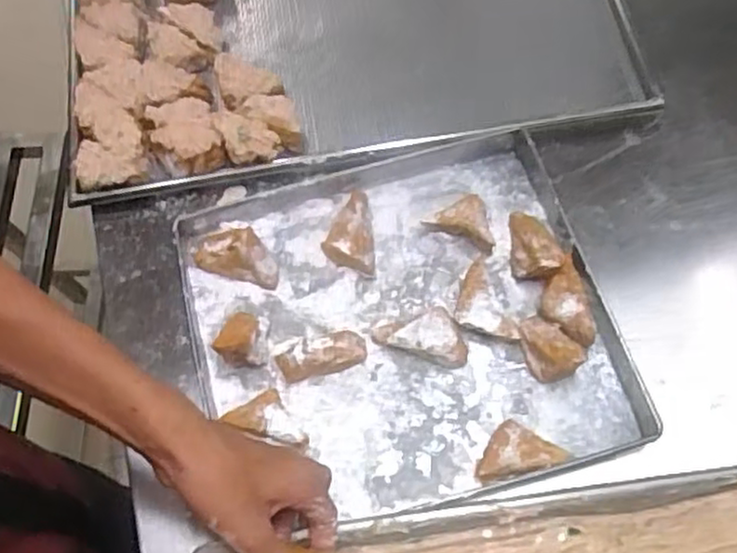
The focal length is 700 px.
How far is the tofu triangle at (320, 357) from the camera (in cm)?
62.6
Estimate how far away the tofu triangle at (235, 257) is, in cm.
66.2
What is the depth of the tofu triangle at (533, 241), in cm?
65.2
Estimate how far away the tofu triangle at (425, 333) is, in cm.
63.5
